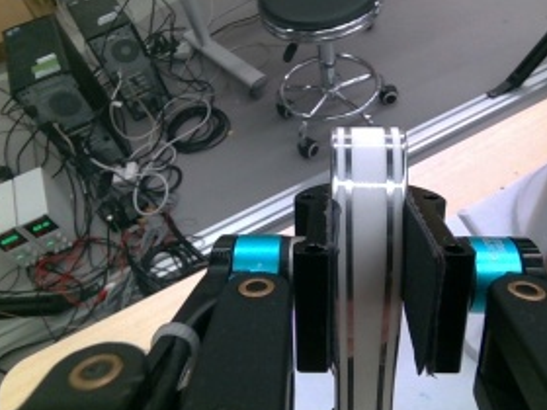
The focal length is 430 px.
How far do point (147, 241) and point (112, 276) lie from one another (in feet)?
0.422

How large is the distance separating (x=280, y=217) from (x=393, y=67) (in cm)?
75.8

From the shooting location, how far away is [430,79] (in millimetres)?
1452

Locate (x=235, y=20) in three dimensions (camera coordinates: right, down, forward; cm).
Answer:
(-16.5, -82.7, 191.8)

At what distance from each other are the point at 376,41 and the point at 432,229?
1.731 m

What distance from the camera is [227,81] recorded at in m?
1.650

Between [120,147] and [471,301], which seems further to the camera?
[120,147]

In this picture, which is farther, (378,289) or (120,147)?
(120,147)

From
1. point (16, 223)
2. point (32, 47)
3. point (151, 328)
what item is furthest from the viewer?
point (32, 47)

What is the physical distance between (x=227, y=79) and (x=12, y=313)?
3.410 feet

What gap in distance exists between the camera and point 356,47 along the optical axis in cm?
163.8

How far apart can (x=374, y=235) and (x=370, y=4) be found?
1.059m

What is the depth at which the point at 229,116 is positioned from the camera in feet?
5.020

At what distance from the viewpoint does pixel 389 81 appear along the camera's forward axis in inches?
58.39

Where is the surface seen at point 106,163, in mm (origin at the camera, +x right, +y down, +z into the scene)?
(-535, -137, 1447)

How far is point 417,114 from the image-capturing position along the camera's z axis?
136.3 cm

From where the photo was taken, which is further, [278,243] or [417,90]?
[417,90]

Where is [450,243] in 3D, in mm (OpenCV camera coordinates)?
(32, 7, 74)

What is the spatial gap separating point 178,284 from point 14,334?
101.4 centimetres

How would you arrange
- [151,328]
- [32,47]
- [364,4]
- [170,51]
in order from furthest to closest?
[170,51] → [32,47] → [364,4] → [151,328]

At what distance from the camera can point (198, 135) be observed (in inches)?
58.46

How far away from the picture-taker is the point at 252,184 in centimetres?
132.1

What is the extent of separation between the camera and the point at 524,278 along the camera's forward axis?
67 millimetres
